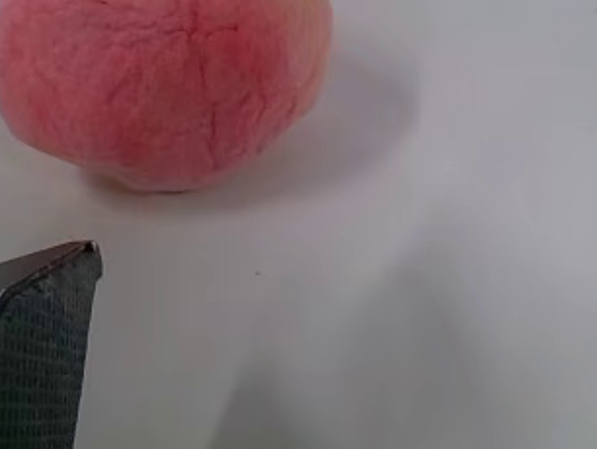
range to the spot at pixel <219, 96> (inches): 5.6
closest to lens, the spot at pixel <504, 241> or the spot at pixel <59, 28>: spot at pixel <59, 28>
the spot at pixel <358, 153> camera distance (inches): 7.0
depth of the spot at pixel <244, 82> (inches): 5.6
